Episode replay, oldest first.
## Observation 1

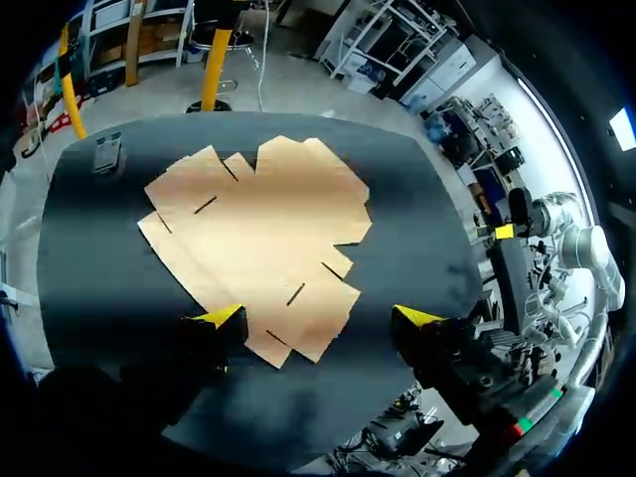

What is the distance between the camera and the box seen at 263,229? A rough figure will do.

The box seen at 263,229 sits about 31 cm away.

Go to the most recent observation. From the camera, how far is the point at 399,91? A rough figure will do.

The depth is 300 cm.

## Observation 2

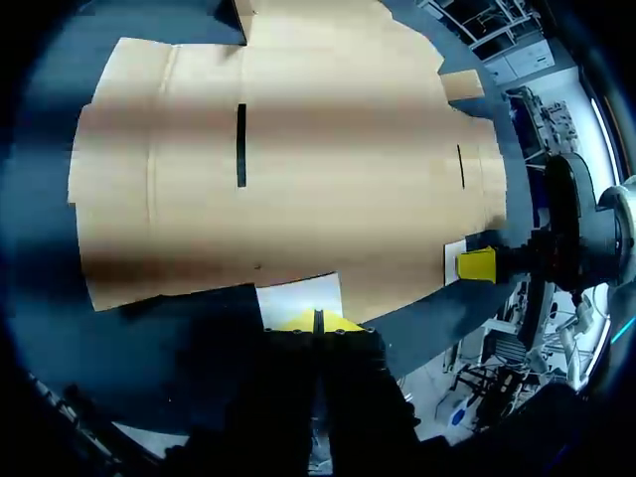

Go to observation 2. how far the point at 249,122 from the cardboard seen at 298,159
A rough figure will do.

About 3 cm.

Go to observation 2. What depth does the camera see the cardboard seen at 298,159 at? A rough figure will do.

The depth is 10 cm.

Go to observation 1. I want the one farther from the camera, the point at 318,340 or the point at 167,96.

Looks like the point at 167,96.

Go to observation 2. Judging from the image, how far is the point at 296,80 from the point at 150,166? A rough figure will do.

Best guess: 10 cm.

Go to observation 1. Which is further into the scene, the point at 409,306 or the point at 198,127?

It would be the point at 409,306.

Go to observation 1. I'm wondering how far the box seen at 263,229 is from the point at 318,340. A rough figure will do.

I get 19 cm.

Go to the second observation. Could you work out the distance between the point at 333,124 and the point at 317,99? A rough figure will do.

I get 2 cm.

